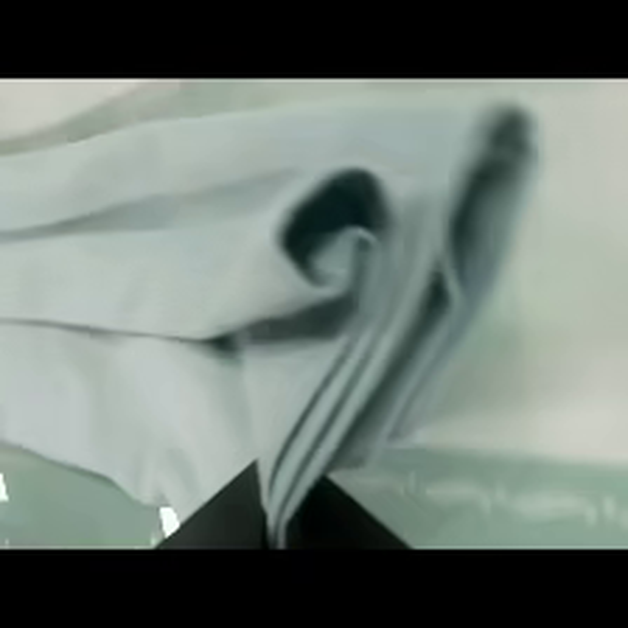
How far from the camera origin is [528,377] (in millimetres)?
219

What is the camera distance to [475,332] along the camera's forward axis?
0.742ft

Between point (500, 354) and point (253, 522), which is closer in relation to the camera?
point (253, 522)

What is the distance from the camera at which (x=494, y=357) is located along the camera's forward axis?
225 mm

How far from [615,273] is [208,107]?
0.17 m

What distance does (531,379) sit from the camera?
0.22 meters

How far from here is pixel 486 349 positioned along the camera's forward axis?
0.23 meters

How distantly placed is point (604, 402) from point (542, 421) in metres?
0.02

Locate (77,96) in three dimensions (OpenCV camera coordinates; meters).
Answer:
(-0.091, -0.118, 0.300)

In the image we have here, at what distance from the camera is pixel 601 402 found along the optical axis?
0.679ft

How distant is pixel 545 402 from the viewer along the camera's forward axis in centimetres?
21.8

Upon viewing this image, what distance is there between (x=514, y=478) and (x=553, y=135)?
118 millimetres

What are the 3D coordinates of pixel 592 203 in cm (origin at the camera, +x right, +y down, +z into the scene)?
(9.5, -4.3, 19.1)

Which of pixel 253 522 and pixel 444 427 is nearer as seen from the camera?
pixel 253 522

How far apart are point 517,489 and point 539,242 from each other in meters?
0.09

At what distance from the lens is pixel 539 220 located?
0.20m

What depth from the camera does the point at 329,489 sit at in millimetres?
165

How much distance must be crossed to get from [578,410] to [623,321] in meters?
0.03

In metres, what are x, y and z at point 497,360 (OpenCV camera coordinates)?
(0.078, 0.004, 0.224)
